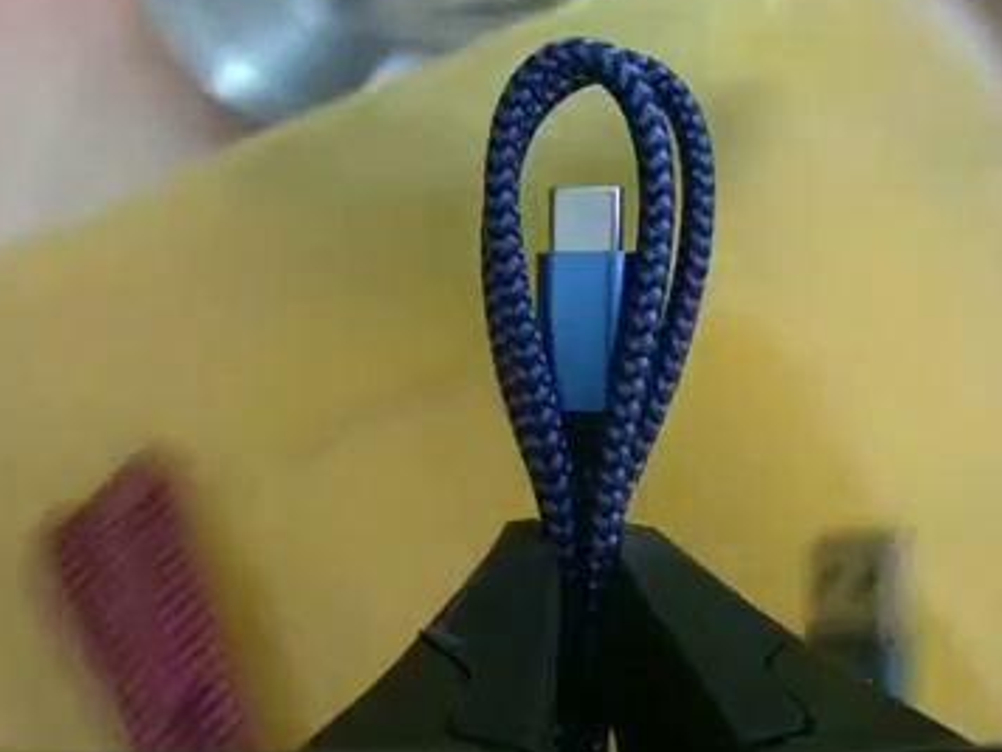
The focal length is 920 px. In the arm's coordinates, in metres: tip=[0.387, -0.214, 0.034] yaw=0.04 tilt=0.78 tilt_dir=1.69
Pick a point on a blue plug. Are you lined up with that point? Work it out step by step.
Blue plug: pixel (584, 488)
Going straight down, the gripper lands at: (592, 639)
Offset right in the image ≈ -0.001 m
Offset up in the image ≈ 0.005 m
Image right, in the arm's axes = (cos(yaw), sin(yaw)) = (cos(0.04), sin(0.04)) = (0.999, 0.040)
Image up, in the arm's axes = (-sin(yaw), cos(yaw)) = (-0.040, 0.999)
Move = offset right × image right + offset up × image up = -0.001 × (0.999, 0.040) + 0.005 × (-0.040, 0.999) = (-0.001, 0.005) m
Target = tip + move = (0.387, -0.214) + (-0.001, 0.005) = (0.386, -0.209) m
Length of the move = √((-0.001)² + 0.005²) = 0.005 m
Lined up (within 0.02 m)? 0.005 < 0.02, so yes
